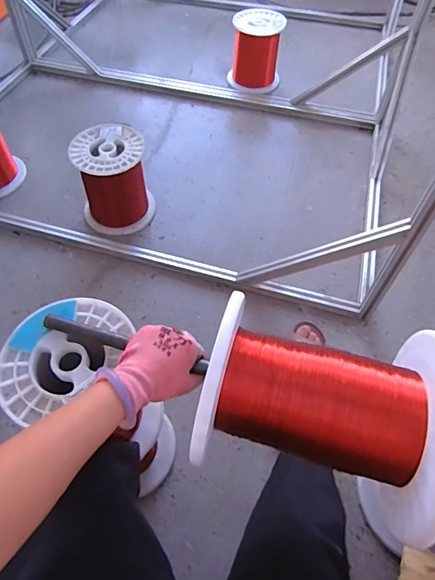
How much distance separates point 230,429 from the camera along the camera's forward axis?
18.09 inches

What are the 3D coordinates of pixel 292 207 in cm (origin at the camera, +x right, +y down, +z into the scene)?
(23.2, -26.5, 130.0)

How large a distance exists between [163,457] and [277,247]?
2.009 feet

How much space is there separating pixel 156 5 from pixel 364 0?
1157 mm

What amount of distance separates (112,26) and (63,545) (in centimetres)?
205.2

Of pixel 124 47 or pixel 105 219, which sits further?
pixel 124 47

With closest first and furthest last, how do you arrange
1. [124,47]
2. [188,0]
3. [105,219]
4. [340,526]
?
[340,526] < [105,219] < [124,47] < [188,0]

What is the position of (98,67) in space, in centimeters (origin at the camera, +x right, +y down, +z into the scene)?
(-48.0, -89.3, 157.2)

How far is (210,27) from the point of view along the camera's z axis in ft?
5.982

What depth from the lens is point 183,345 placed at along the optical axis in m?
0.480

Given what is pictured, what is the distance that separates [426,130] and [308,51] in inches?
30.79

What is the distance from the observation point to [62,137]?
1.398m

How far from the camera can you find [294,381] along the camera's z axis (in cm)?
44.3

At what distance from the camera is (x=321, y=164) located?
1396mm

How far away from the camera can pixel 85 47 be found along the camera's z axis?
1.649 meters

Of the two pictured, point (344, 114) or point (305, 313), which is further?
point (344, 114)

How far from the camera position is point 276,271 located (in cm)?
101.1

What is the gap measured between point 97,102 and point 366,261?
1.120m

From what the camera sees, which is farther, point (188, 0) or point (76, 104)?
point (188, 0)

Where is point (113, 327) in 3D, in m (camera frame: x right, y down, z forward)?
(-0.137, 0.047, 0.543)

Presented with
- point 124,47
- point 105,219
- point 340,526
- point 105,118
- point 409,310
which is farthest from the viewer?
point 124,47

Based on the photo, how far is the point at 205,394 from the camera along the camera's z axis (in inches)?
16.12

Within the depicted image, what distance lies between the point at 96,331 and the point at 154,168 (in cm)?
90.9
